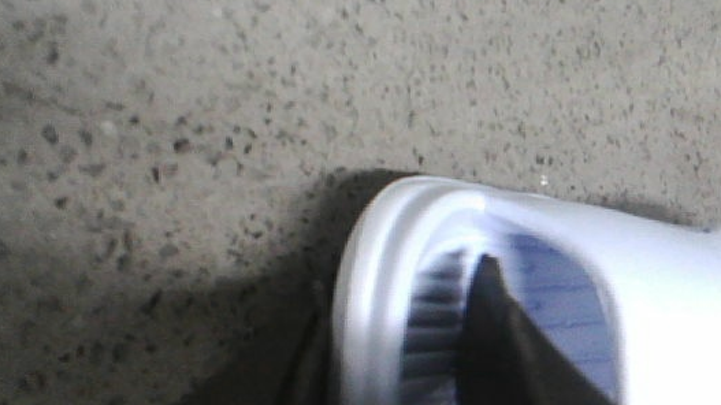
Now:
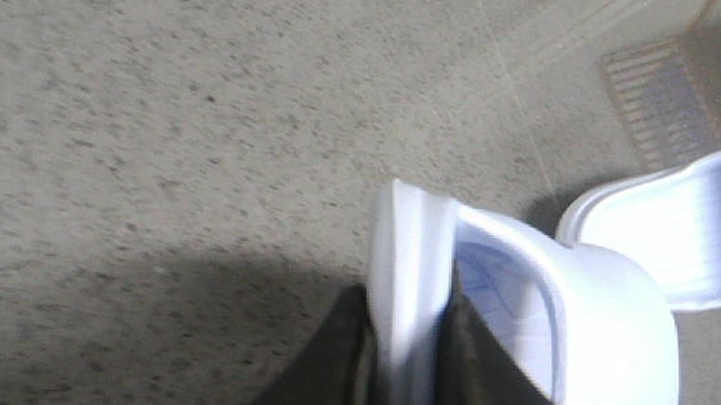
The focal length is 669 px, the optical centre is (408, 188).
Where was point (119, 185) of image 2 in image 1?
[699, 186]
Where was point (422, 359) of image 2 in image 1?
moved
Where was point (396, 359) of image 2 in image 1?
moved
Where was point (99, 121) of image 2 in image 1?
[690, 109]
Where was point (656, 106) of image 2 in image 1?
out of view
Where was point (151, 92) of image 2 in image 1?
out of view
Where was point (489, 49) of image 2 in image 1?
out of view
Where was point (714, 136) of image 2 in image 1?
out of view
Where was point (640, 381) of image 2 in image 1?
out of view
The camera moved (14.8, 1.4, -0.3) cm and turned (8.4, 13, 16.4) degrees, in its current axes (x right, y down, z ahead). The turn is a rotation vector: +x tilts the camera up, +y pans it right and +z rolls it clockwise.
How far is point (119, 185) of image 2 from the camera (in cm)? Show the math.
Match in image 1: (699, 186)
Lens distortion: small
Corrected for the turn = (699, 186) rotated by (-8.4, -13, -16.4) degrees = (536, 224)
Disparity in x = 536 − 119 = 417 px
Pixels from centre = 536 − 408 = 128 px
Depth = (focal length × move right − pixels from centre × move ahead) / disparity = (669 × 14.8 − 128 × (-0.3)) / 417 = (9901.2 − (-38.4)) / 417 = 9939.6 / 417 = 23.8 cm
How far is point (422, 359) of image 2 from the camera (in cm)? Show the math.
Match in image 1: it moved, so can't triangulate
Depth ≈ 11.4 cm
